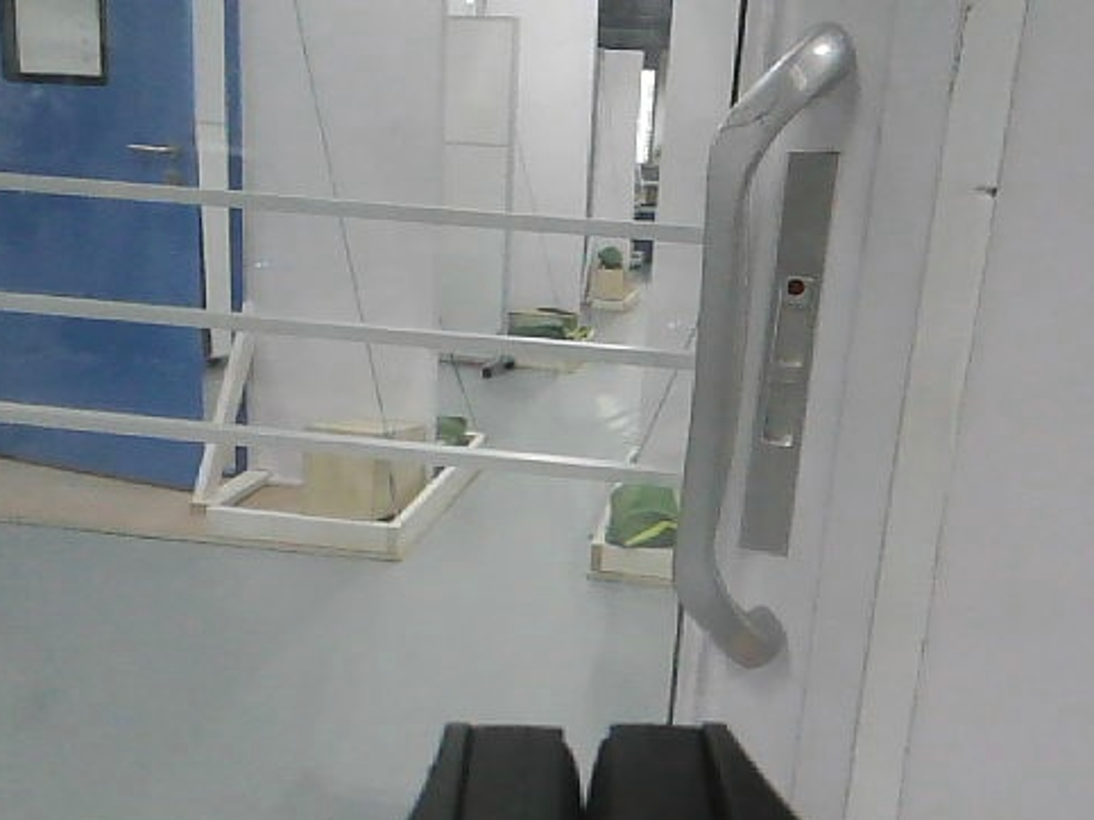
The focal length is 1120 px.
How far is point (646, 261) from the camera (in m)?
0.588
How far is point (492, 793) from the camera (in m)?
0.101
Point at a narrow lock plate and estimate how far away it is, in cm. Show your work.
Pixel: (787, 338)
Endpoints: (762, 550), (813, 152)
Size in the image = sqrt((813 - 762)^2 + (550 - 152)^2) = 401 px
Actual size: about 20.1 cm
Depth = focal length * actual size / size in the image = 1120 * 20.1 / 401 = 56.1 cm
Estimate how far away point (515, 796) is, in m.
0.101
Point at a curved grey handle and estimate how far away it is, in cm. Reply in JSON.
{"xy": [734, 386], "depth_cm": 54.5}
